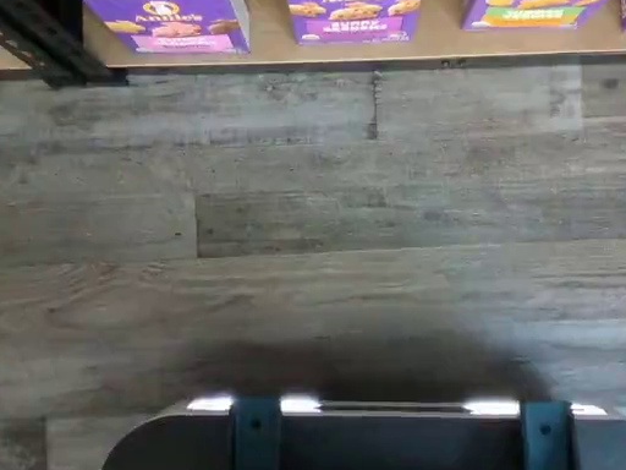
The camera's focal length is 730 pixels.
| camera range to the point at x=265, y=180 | 0.960 m |
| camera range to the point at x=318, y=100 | 0.966 m |
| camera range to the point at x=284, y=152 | 0.962 m |
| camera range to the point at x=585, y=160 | 0.944 m |
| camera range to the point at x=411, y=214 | 0.947 m |
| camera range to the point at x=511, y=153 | 0.949 m |
